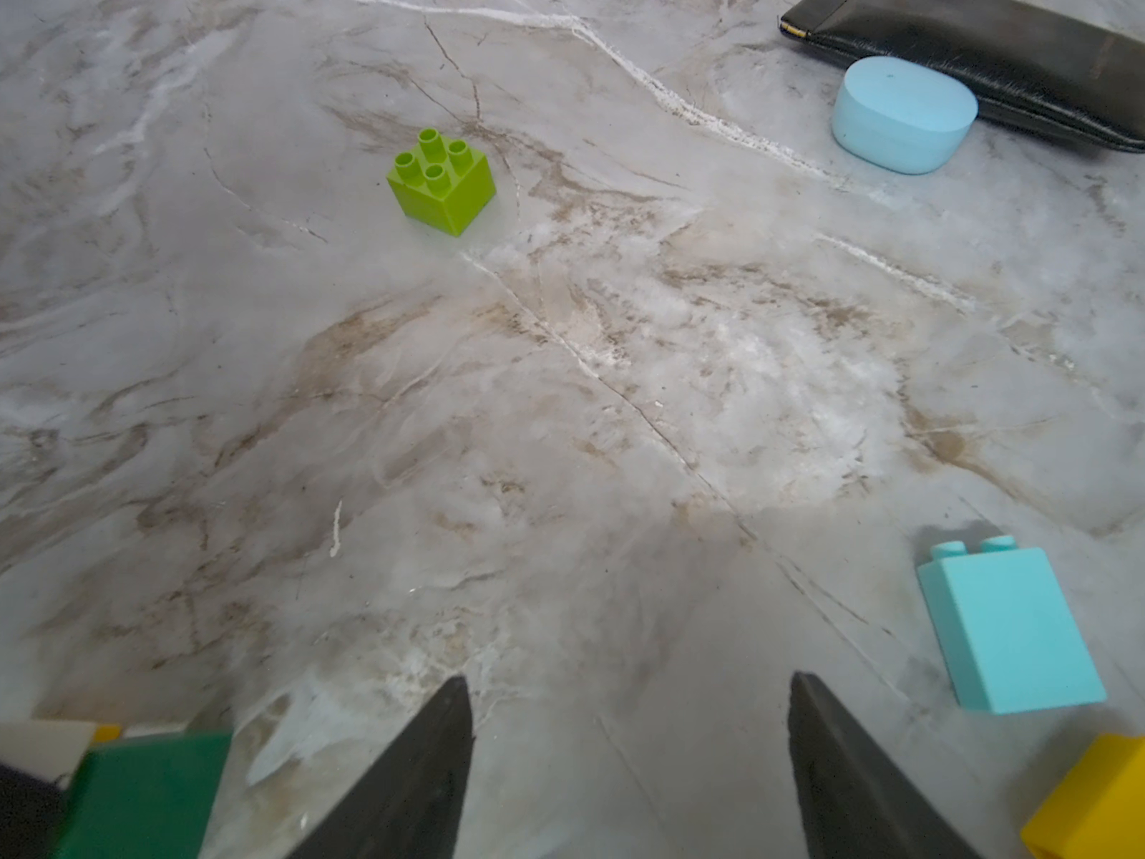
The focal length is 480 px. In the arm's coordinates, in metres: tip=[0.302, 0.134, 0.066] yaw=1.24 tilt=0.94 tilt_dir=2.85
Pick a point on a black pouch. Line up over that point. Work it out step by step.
Black pouch: at (997, 66)
Spot straight below the gripper: (643, 698)
Error right in the image ≈ 0.164 m
Error up in the image ≈ 0.242 m
Image right, in the arm's axes = (cos(yaw), sin(yaw)) = (cos(1.24), sin(1.24)) = (0.325, 0.946)
Image up, in the arm's axes = (-sin(yaw), cos(yaw)) = (-0.946, 0.325)
Move = error right * image right + error up * image up = 0.164 * (0.325, 0.946) + 0.242 * (-0.946, 0.325) = (-0.176, 0.234) m
Goal = tip + move = (0.302, 0.134) + (-0.176, 0.234) = (0.126, 0.368) m
Distance to move = sqrt((-0.176)^2 + 0.234^2) = 0.293 m
Lined up before moving (within 0.02 m)? 0.293 >= 0.02, so no
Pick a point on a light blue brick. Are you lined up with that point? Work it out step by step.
Light blue brick: at (1007, 631)
Spot straight below the gripper: (643, 698)
Error right in the image ≈ 0.103 m
Error up in the image ≈ 0.017 m
Image right, in the arm's axes = (cos(yaw), sin(yaw)) = (cos(1.24), sin(1.24)) = (0.325, 0.946)
Image up, in the arm's axes = (-sin(yaw), cos(yaw)) = (-0.946, 0.325)
Move = error right * image right + error up * image up = 0.103 * (0.325, 0.946) + 0.017 * (-0.946, 0.325) = (0.017, 0.103) m
Goal = tip + move = (0.302, 0.134) + (0.017, 0.103) = (0.319, 0.237) m
Distance to move = sqrt(0.017^2 + 0.103^2) = 0.104 m
Lined up (within 0.02 m)? 0.104 >= 0.02, so no
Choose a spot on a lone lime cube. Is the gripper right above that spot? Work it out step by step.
Lone lime cube: at (443, 186)
Spot straight below the gripper: (643, 698)
Error right in the image ≈ -0.084 m
Error up in the image ≈ 0.179 m
Image right, in the arm's axes = (cos(yaw), sin(yaw)) = (cos(1.24), sin(1.24)) = (0.325, 0.946)
Image up, in the arm's axes = (-sin(yaw), cos(yaw)) = (-0.946, 0.325)
Move = error right * image right + error up * image up = -0.084 * (0.325, 0.946) + 0.179 * (-0.946, 0.325) = (-0.197, -0.021) m
Goal = tip + move = (0.302, 0.134) + (-0.197, -0.021) = (0.105, 0.113) m
Distance to move = sqrt((-0.197)^2 + (-0.021)^2) = 0.198 m
Lined up (within 0.02 m)? 0.198 >= 0.02, so no
